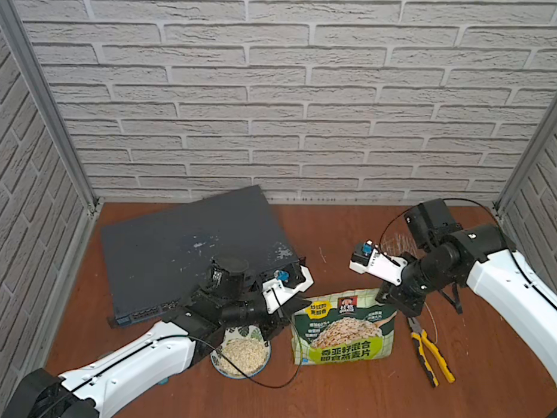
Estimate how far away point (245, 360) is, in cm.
88.2
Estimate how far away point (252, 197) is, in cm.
122.3
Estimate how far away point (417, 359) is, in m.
0.931
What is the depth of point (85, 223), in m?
1.240
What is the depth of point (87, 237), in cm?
118.1
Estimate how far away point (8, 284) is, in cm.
89.0
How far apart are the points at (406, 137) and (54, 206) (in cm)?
90.9
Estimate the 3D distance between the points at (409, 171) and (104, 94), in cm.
80.7
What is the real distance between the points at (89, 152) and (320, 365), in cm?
80.1
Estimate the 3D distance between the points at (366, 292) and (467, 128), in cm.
56.6
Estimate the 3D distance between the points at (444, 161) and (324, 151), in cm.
33.0
